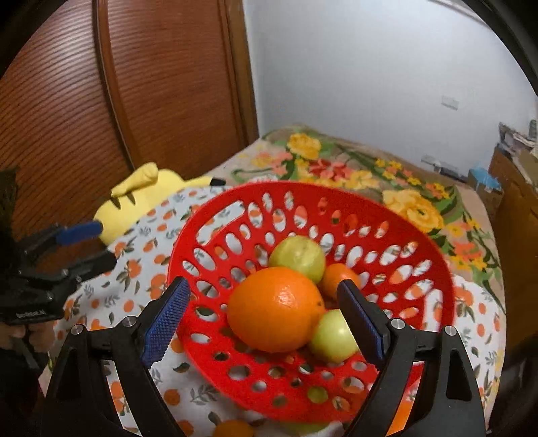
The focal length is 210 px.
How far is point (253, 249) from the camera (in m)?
0.247
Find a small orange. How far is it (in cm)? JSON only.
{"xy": [335, 273], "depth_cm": 20.9}
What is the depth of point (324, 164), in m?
1.029
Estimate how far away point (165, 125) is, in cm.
77.6
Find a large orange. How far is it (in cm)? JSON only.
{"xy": [275, 310], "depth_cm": 13.9}
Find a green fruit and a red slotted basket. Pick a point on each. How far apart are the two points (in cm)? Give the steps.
Green fruit: pixel (299, 254), depth ≈ 20.8 cm
Red slotted basket: pixel (398, 264), depth ≈ 18.1 cm
Offset in the image plane ≈ 10.6 cm
Depth offset = 20.8 − 18.1 = 2.7 cm
Straight-line distance = √(offset in the image plane² + depth offset²) = √(10.6² + 2.7²) = 10.9 cm
